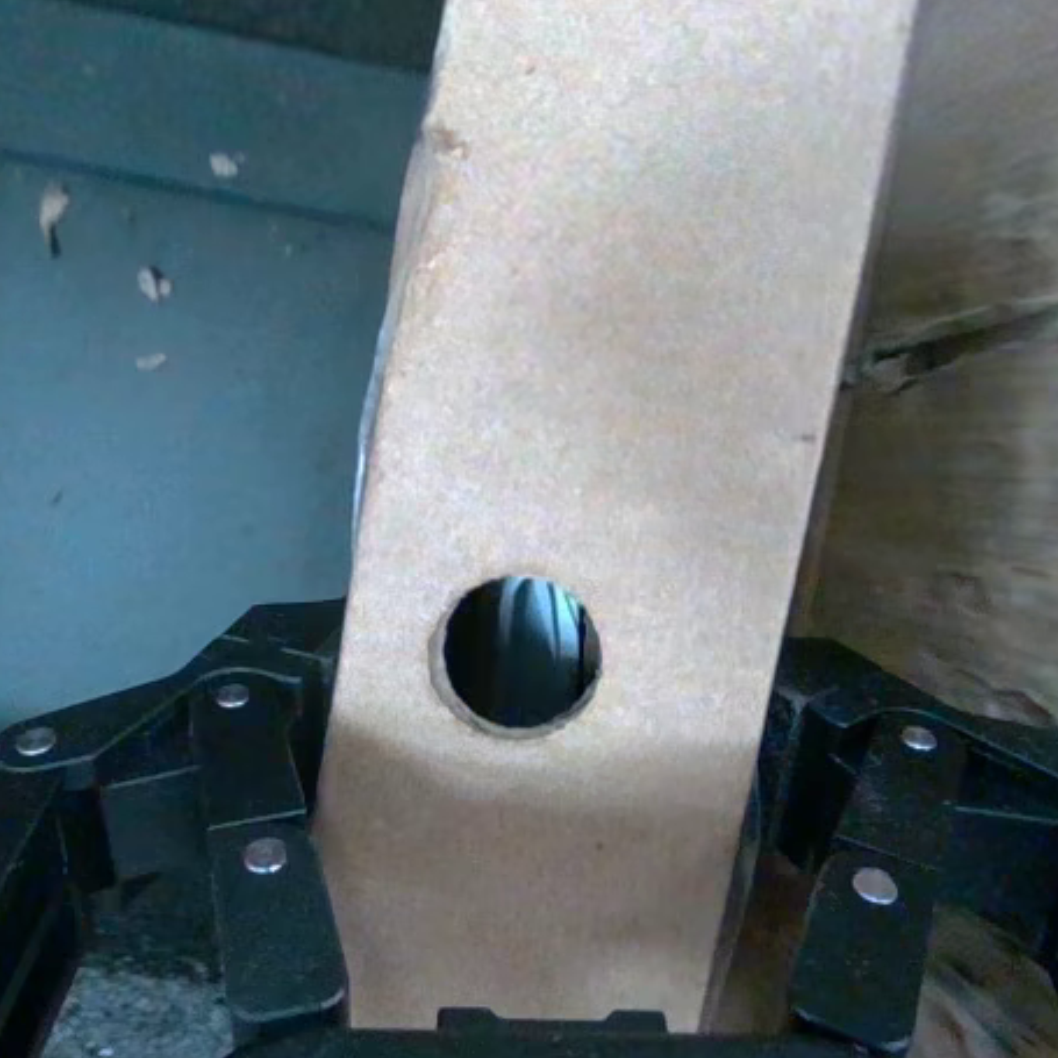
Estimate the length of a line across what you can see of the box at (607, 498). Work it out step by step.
Real span ≈ 5.0 cm
Edge pixels: (369, 451), (805, 537)
Span in the image = √((805 − 369)² + (537 − 451)²) = 444 px
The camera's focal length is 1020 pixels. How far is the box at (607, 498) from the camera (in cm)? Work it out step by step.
Depth = focal length × real span / span in the image = 1020 × 5.0 / 444 = 11.5 cm
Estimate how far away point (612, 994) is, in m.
0.120
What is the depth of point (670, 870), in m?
0.118
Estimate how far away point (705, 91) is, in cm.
10.9
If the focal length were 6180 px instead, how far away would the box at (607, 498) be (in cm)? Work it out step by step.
Depth = focal length × real span / span in the image = 6180 × 5.0 / 444 = 69.6 cm
